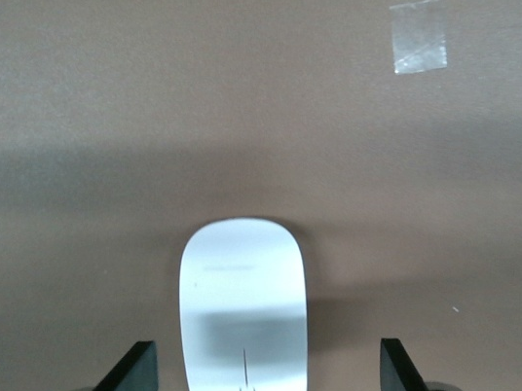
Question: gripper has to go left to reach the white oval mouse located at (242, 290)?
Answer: yes

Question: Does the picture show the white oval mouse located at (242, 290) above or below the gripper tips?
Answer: above

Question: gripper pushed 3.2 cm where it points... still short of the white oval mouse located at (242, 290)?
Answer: no

